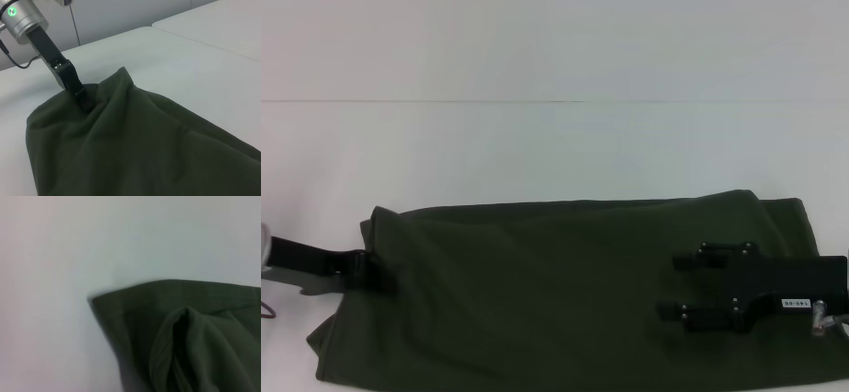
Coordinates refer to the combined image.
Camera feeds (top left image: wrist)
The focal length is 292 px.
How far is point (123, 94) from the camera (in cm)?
51.1
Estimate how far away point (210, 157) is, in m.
0.344
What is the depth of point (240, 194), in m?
0.291
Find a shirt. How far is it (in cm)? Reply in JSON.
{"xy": [144, 144], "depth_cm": 38.4}
